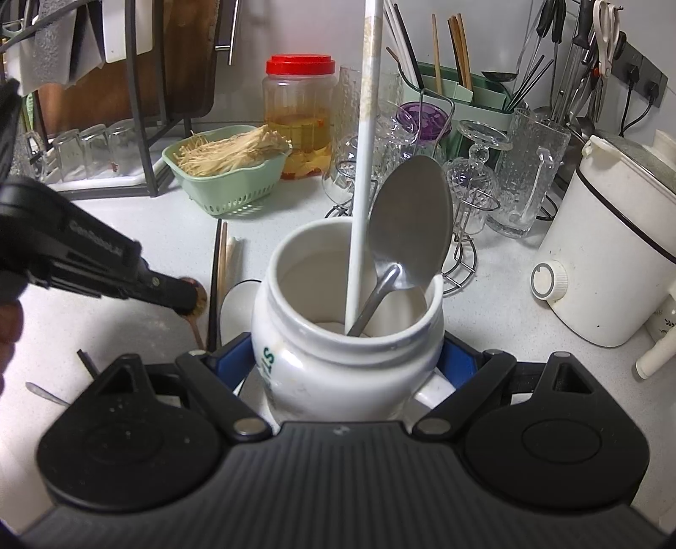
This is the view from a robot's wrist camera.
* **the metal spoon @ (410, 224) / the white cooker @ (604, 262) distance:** 23.8 centimeters.
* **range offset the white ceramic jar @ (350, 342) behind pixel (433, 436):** 2.7 centimeters.
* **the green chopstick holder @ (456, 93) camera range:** 36.0 centimeters.
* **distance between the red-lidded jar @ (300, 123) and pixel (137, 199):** 25.0 centimeters.
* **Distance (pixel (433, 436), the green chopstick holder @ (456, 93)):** 42.6 centimeters.
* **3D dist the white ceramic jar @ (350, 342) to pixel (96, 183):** 47.5 centimeters.
